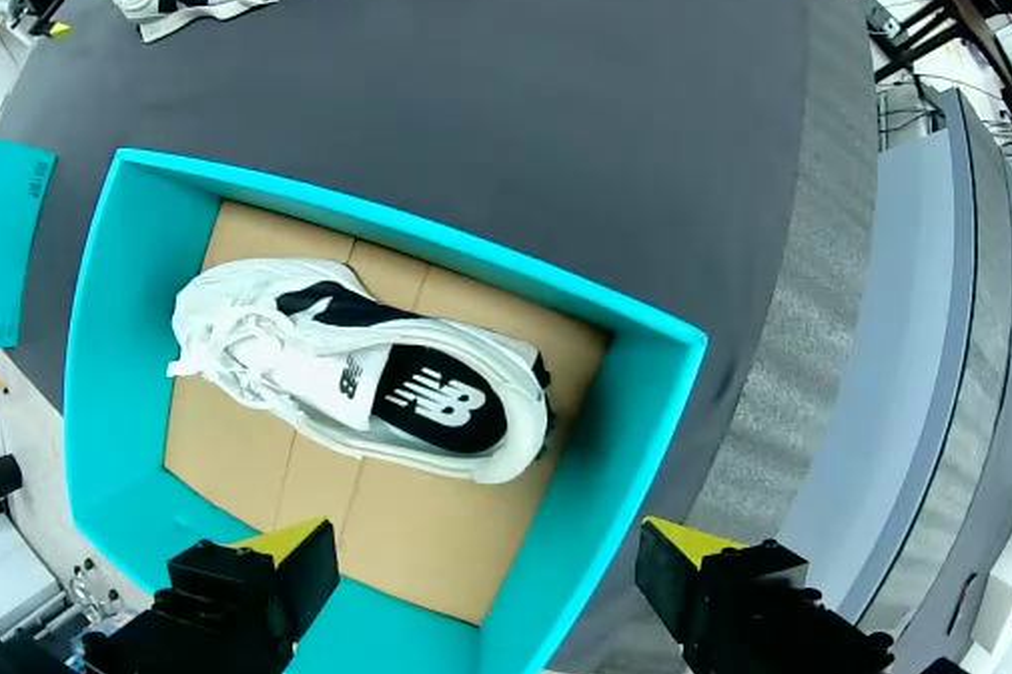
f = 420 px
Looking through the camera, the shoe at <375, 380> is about 0.223 meters away.
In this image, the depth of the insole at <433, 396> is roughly 0.267 meters.
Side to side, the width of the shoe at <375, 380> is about 0.087 meters.
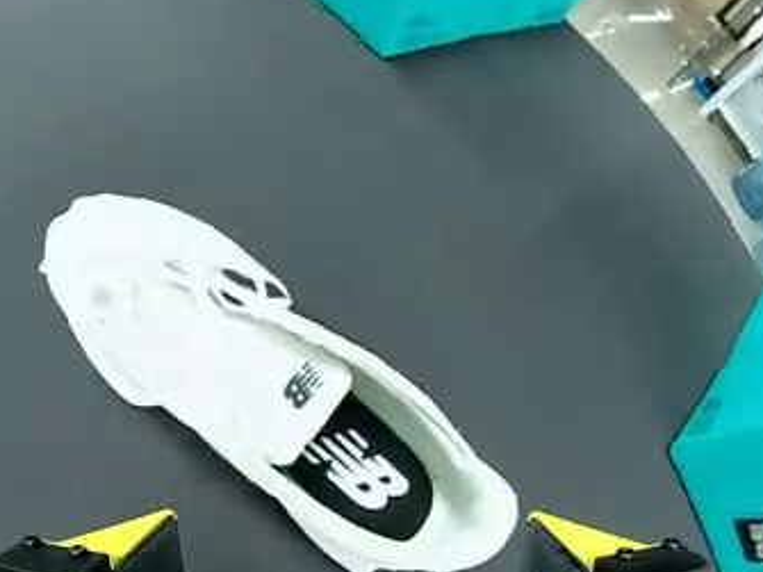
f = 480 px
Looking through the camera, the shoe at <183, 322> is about 0.210 meters away.
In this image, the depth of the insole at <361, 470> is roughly 0.244 meters.
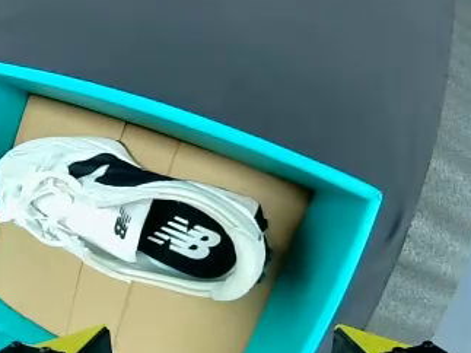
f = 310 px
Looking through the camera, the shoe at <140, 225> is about 0.224 meters away.
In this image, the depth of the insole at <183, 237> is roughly 0.267 meters.
